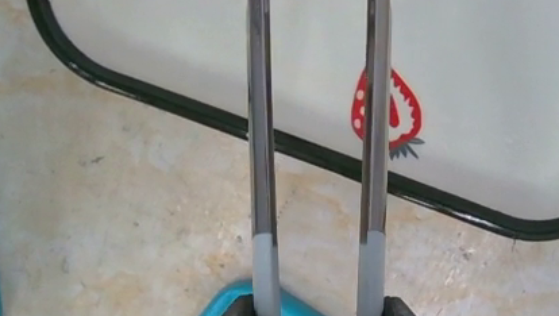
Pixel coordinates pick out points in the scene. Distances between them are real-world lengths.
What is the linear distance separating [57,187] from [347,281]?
140mm

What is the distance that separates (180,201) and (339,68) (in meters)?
0.093

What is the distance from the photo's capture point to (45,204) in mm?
279

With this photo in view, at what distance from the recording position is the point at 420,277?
0.858ft

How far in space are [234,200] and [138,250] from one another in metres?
0.051

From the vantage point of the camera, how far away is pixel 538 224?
0.781 ft

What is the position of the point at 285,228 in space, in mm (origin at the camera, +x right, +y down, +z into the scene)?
(3, 33, 267)

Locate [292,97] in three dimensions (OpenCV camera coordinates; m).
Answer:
(0.006, -0.025, 0.259)

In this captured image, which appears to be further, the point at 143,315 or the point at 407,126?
the point at 143,315

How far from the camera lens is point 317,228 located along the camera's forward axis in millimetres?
265

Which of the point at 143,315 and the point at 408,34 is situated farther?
the point at 143,315

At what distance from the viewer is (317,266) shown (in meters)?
0.267

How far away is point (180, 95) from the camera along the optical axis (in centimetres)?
25.3

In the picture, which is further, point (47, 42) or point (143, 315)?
point (143, 315)

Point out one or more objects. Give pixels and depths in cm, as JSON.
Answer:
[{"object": "strawberry-print tray", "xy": [523, 61], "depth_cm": 24.7}]

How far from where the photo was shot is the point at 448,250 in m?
0.259

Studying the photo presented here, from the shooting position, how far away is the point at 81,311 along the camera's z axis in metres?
0.281

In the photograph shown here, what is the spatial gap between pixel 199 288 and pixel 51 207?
3.02 inches
